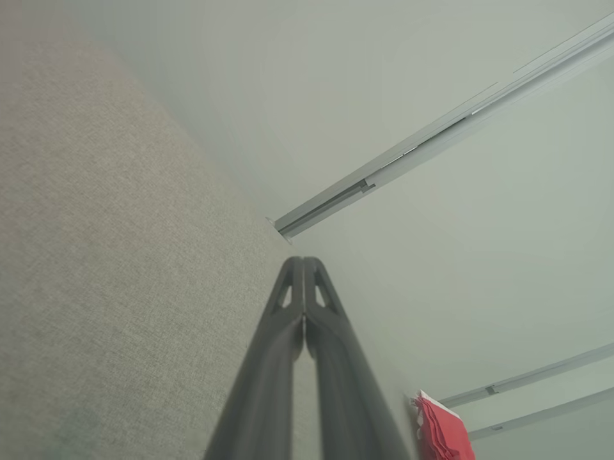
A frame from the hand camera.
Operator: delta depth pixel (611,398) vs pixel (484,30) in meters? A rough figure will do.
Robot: 0.42
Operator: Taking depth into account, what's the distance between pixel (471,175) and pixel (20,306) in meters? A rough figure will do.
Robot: 0.82
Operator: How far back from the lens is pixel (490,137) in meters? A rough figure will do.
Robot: 0.70
